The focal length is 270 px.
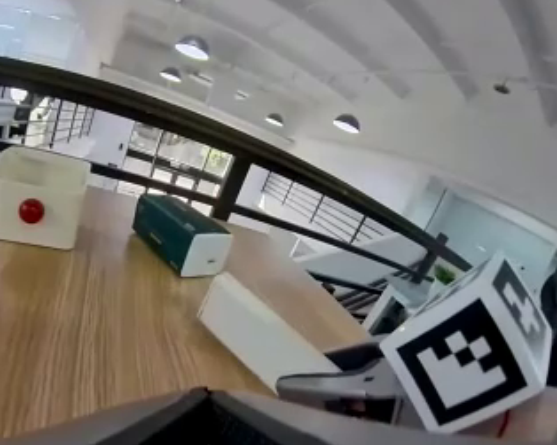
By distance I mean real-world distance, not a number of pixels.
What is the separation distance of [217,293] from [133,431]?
19.5cm

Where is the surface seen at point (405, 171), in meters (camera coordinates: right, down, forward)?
(2.568, -1.049, 5.510)

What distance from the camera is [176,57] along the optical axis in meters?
5.02

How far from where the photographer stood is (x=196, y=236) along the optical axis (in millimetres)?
347

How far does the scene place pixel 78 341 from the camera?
0.562ft

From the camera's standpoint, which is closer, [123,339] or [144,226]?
[123,339]

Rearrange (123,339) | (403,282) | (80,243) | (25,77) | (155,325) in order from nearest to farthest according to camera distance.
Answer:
1. (123,339)
2. (155,325)
3. (80,243)
4. (25,77)
5. (403,282)

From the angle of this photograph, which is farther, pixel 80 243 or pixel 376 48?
pixel 376 48

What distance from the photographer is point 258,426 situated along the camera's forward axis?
0.229 feet

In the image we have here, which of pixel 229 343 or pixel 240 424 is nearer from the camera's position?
pixel 240 424

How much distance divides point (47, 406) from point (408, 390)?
0.758 ft

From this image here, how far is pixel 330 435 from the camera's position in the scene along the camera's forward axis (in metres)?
0.07

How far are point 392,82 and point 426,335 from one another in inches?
229.55

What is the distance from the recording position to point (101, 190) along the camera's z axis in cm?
54.7

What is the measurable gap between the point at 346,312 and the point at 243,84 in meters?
6.23

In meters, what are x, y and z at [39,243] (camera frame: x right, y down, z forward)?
(-0.295, 0.019, 0.249)

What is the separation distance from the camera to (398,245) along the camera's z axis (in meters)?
3.87

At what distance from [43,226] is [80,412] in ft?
0.79

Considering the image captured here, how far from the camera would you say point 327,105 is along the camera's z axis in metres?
6.13

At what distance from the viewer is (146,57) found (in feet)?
15.75

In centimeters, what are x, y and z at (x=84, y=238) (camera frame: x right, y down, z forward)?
(-28.3, 1.7, 32.6)

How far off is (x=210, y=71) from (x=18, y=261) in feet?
20.52

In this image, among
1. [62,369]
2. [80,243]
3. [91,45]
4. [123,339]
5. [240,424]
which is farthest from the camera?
[91,45]
